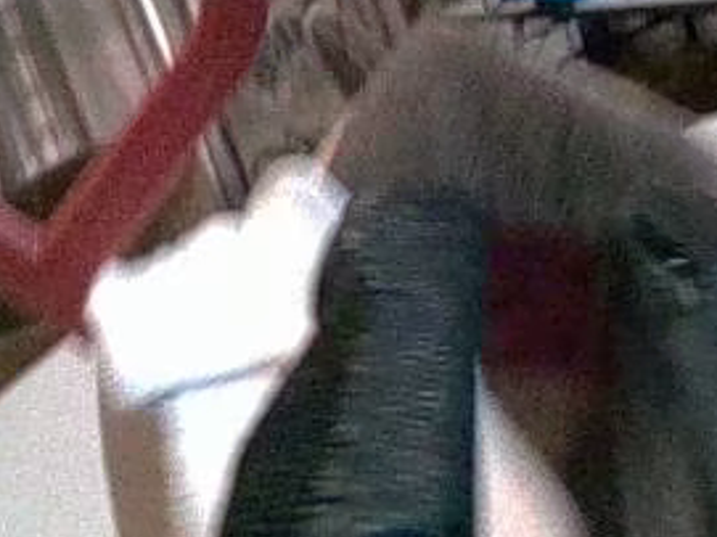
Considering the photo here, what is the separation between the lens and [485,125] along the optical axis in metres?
0.099

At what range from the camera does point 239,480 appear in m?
0.067

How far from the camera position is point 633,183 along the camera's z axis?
96 millimetres

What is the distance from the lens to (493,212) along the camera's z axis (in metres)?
0.097

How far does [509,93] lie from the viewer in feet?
0.326
